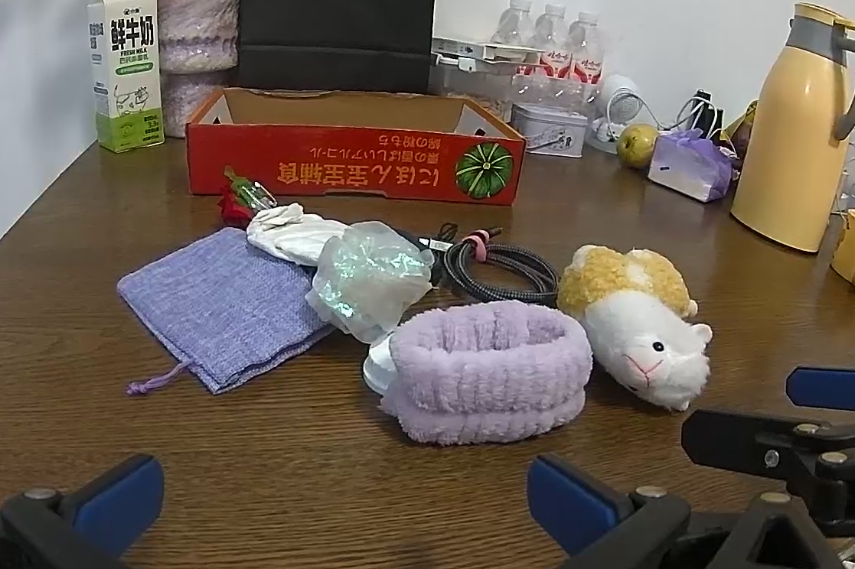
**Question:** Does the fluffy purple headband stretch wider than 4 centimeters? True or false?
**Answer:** True

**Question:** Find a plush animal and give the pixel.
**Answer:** <641, 322>

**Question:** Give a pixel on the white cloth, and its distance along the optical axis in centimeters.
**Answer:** <293, 234>, 35.4 centimeters

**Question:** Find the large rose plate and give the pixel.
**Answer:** I don't see any large rose plate in this image.

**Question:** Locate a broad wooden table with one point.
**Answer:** <44, 284>

